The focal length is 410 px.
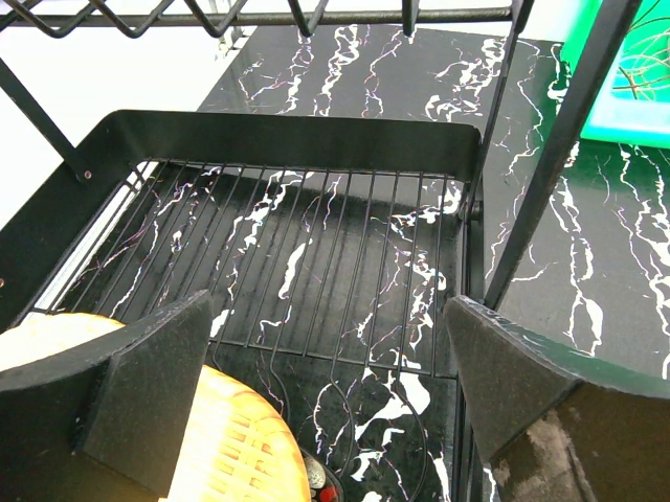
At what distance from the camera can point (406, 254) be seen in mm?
288

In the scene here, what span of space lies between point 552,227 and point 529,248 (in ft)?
0.092

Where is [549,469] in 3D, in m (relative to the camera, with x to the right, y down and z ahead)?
(0.043, 0.043, 0.081)

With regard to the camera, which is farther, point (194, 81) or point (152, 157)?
point (194, 81)

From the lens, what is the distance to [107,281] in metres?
0.283

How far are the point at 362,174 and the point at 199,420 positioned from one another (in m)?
0.209

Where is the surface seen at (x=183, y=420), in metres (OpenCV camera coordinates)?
(-0.046, 0.050, 0.122)

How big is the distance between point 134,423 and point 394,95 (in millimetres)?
373

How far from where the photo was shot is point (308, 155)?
0.311m

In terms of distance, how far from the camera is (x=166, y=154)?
1.122ft

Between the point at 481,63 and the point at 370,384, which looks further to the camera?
the point at 481,63

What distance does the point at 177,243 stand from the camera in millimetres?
300

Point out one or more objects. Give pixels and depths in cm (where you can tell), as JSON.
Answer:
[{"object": "black wire dish rack", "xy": [314, 261]}, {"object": "green bin", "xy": [631, 87], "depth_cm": 37.9}]

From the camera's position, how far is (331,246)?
294 mm

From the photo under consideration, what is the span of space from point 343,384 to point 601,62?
20.3 cm

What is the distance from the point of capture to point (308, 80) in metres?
0.415

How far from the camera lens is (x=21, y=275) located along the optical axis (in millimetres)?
257

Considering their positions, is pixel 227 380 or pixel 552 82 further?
pixel 552 82
